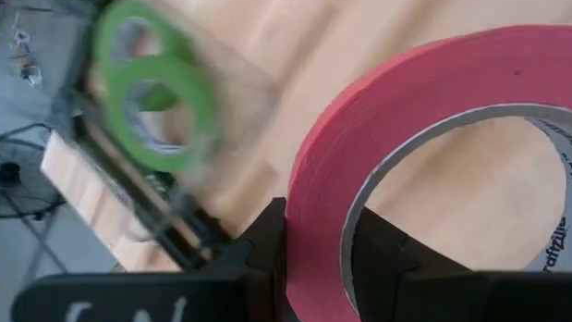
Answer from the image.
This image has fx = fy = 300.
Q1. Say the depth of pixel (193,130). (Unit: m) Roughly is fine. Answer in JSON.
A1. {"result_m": 0.29}

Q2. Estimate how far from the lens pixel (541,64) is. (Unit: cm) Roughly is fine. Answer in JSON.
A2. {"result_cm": 7}

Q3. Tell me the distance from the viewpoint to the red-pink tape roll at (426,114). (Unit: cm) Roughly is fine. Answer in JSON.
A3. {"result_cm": 7}

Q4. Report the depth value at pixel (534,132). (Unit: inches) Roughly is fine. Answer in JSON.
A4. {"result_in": 8}

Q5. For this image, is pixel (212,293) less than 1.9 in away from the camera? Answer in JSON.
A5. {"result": true}

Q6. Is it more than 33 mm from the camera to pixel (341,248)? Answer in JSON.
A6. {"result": true}

